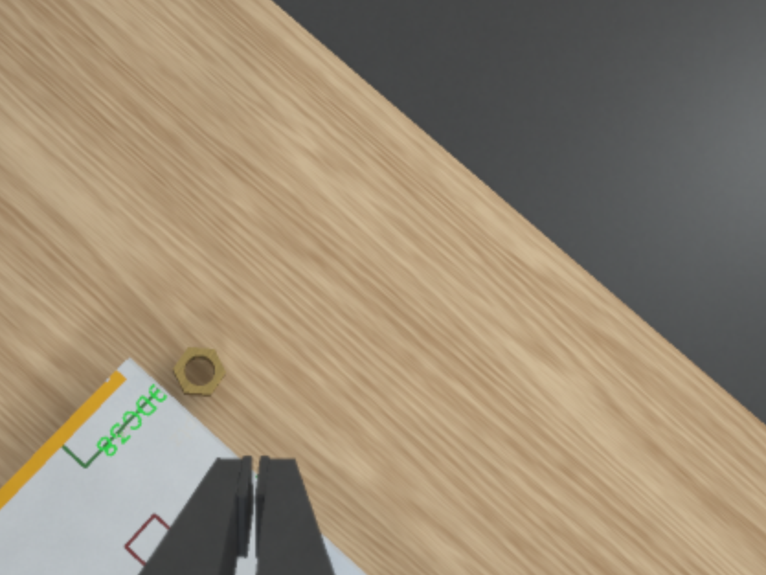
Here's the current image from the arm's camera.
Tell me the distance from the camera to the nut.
about 9.1 inches
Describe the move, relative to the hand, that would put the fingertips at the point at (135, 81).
1.7 inches to the left, 3.3 inches up, 4.2 inches forward
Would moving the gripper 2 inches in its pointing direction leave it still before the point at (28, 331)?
yes
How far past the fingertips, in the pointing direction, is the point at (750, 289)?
about 4.2 inches
